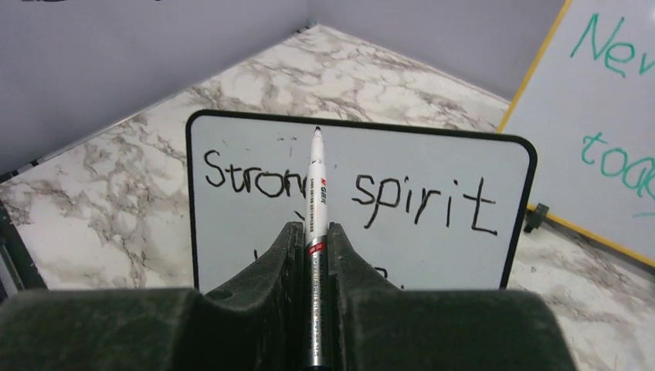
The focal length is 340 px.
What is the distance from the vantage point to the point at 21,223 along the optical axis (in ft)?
1.499

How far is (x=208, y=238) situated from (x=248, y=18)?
58.6cm

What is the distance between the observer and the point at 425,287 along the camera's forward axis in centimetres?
30.6

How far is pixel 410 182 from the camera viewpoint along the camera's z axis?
11.08 inches

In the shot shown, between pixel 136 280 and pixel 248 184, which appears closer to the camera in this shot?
pixel 248 184

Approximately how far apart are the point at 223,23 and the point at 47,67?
32.2 cm

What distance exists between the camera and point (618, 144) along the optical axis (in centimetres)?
37.8

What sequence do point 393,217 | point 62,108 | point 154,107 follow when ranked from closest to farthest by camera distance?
point 393,217 → point 62,108 → point 154,107

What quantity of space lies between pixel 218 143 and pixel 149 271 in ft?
0.702

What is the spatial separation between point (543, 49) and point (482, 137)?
0.241 metres

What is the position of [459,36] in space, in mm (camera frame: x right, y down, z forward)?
(238, -277, 612)

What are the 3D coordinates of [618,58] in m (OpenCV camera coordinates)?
(0.323, -0.145, 0.371)

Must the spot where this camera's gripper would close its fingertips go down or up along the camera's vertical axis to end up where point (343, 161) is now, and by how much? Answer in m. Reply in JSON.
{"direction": "up", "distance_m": 0.041}

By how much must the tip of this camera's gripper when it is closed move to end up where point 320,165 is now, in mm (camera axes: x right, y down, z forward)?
(1, -30, 12)

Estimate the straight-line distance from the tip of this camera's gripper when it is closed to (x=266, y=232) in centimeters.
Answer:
17.7

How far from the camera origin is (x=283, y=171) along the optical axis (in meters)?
0.298

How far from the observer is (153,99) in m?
0.670

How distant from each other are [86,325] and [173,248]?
436 millimetres

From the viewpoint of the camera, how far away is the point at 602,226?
0.391m

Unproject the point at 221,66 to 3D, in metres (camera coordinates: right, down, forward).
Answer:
(-0.240, -0.270, 0.744)

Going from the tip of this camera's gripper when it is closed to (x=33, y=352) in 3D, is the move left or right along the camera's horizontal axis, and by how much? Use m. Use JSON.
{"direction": "left", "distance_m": 0.024}

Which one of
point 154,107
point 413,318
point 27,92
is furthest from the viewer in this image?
point 154,107

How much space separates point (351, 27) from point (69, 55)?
1.799 feet

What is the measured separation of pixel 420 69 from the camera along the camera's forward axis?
676 mm

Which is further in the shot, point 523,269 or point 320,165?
point 523,269

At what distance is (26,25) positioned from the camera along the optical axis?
0.479 m

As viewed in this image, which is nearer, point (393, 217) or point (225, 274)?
point (393, 217)
